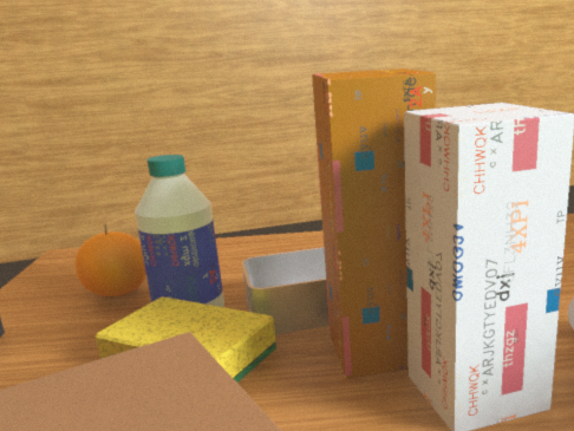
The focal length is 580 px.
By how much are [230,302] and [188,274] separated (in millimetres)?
64

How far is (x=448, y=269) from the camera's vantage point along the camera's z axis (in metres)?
0.316

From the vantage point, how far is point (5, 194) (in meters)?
2.608

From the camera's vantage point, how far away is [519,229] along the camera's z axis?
307 mm

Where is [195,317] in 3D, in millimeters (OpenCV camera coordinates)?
(-71, 80, 465)

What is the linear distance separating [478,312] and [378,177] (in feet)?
0.353

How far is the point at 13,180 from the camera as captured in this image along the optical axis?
2600 mm

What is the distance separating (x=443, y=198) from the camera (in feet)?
1.022

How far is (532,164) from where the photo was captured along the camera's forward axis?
298 millimetres

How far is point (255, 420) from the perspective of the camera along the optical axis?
290mm

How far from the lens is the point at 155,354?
367 mm

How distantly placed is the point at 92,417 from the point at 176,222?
21.2 centimetres

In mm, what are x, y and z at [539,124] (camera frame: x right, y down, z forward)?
(131, -48, 293)

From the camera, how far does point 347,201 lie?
0.372m

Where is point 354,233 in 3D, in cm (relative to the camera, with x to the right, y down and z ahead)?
(4.5, 1.2, 37.9)
